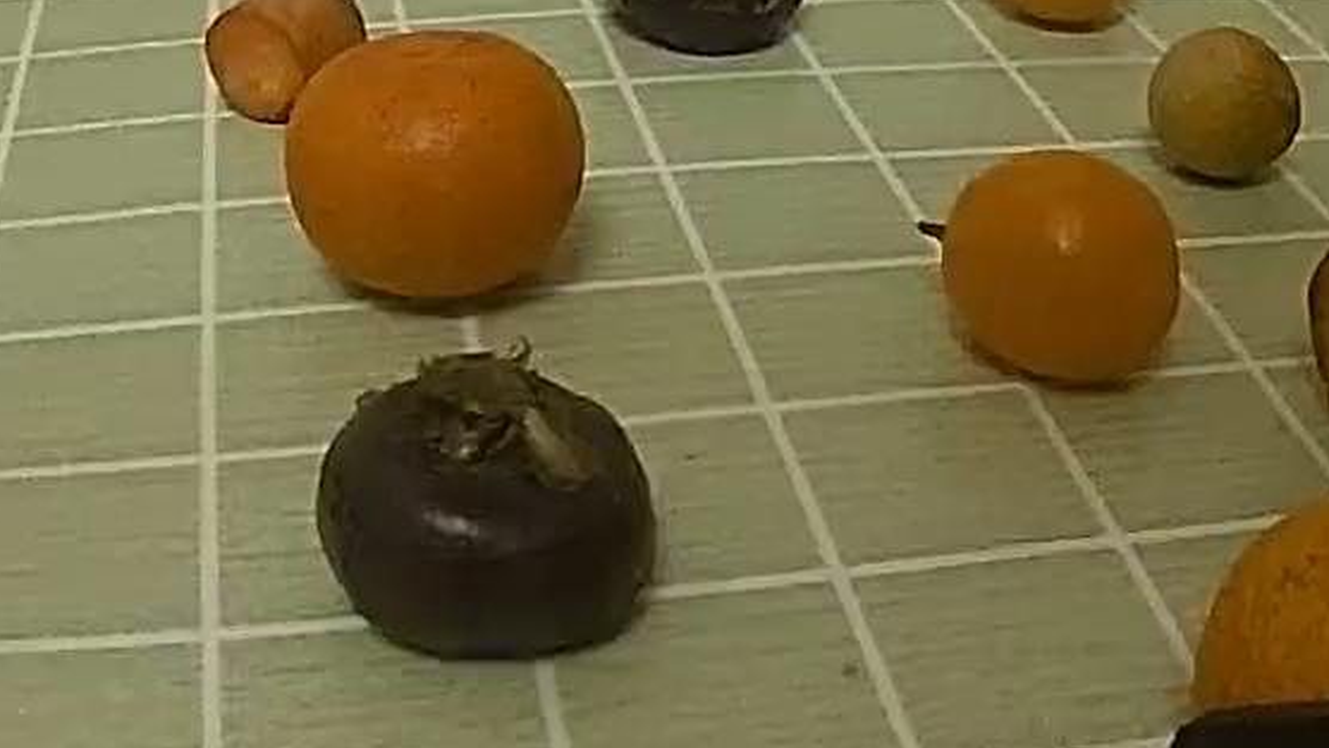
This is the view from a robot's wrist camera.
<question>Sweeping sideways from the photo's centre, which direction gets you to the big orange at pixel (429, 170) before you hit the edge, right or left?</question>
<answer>left</answer>
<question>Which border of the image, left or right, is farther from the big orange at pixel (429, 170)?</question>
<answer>right</answer>
